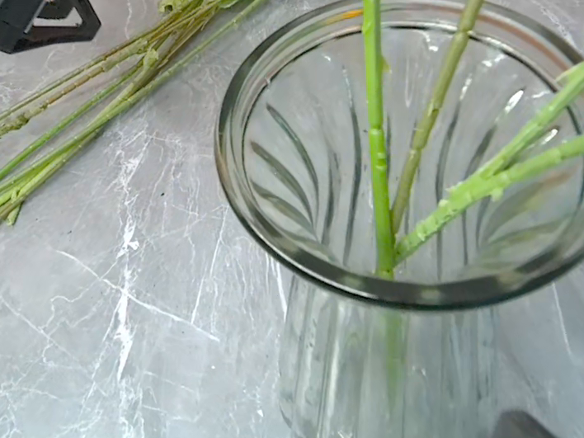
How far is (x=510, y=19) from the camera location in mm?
163

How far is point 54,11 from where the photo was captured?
0.337 meters

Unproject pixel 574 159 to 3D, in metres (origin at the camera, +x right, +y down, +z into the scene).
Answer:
(0.066, -0.014, 0.141)

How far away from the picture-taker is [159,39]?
1.576 ft

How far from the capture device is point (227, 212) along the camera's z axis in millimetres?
399

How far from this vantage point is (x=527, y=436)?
9.7cm

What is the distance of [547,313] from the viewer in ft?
1.147

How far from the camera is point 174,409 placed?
332 mm

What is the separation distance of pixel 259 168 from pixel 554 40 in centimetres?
8.7

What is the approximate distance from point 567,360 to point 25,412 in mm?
308

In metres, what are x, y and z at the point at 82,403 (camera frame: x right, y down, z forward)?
(-0.127, 0.100, 0.336)

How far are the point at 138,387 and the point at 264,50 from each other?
0.240 meters

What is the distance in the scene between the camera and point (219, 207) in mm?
402

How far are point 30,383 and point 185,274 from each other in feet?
0.372

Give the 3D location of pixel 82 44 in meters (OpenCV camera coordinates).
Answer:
(-0.210, -0.162, 0.515)

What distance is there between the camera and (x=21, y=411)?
13.21 inches
